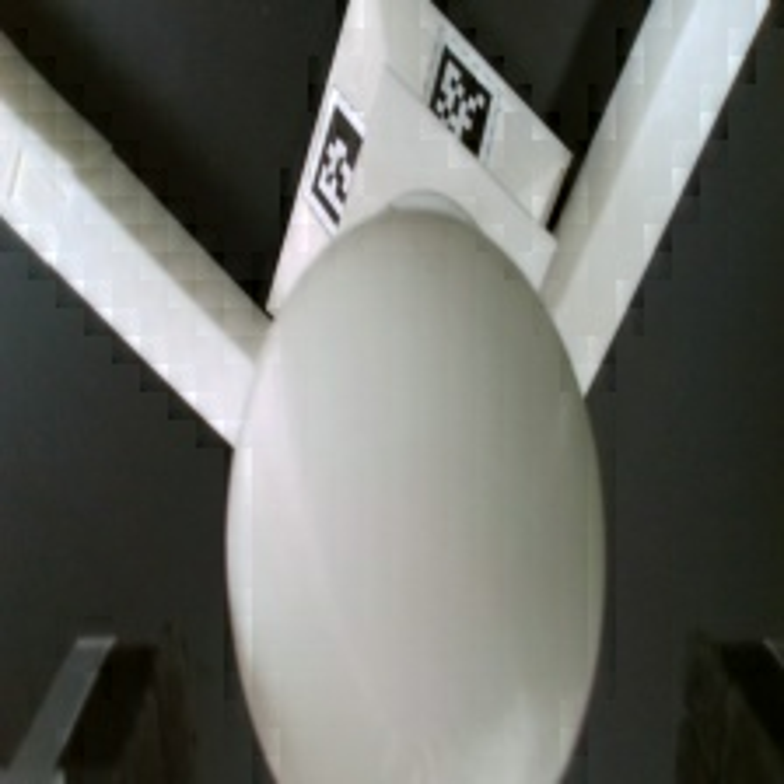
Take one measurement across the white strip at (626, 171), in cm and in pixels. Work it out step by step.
Actual span ≈ 3.2 cm
Endpoints: (588, 154), (677, 195)
Apparent span = √((677 - 588)² + (195 - 154)²) = 98 px
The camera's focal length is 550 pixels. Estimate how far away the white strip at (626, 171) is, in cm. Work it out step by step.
Distance from the camera = focal length · actual span / apparent span = 550 · 3.2 / 98 = 18.0 cm
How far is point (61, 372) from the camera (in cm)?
22.3
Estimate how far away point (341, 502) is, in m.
0.080
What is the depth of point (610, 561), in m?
0.247
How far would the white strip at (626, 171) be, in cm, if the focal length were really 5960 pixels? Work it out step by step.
Distance from the camera = focal length · actual span / apparent span = 5960 · 3.2 / 98 = 194.6 cm
